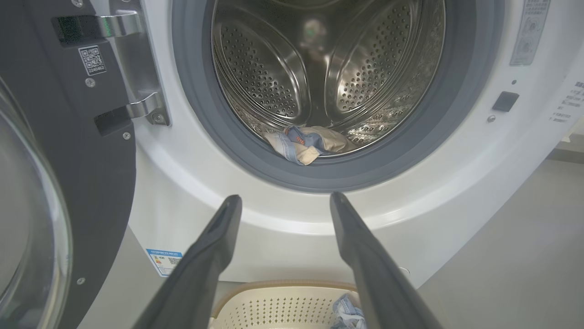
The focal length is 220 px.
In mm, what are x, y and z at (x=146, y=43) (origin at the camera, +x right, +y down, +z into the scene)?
(-125, -98, 190)

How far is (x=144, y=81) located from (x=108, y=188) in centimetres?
10.0

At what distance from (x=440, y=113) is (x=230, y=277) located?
15.31 inches

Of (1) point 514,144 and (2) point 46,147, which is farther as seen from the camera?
(1) point 514,144

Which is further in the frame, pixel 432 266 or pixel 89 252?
pixel 432 266

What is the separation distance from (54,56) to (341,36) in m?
0.428

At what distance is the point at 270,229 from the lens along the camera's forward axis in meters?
0.326

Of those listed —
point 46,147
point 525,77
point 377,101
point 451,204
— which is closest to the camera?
point 46,147

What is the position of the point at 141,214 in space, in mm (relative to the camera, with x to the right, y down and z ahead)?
(-211, 81, 314)

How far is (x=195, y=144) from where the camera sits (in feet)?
0.877

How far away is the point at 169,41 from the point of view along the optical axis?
19.4 cm

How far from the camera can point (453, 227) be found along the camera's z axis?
1.020 feet

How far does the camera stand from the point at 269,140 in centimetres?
31.9

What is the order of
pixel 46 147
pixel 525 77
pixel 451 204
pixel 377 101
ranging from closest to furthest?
pixel 46 147 → pixel 525 77 → pixel 451 204 → pixel 377 101

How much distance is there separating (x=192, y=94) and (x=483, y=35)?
0.277m

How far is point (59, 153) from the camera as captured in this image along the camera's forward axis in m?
0.144

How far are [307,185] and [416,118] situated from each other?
0.158 metres

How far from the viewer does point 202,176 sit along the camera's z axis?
0.993 ft

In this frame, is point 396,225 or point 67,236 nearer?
point 67,236

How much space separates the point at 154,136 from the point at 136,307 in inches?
13.18

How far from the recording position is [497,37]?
0.635ft

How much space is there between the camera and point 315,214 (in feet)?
1.071

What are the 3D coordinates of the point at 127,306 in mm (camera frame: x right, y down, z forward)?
(-286, 260, 377)
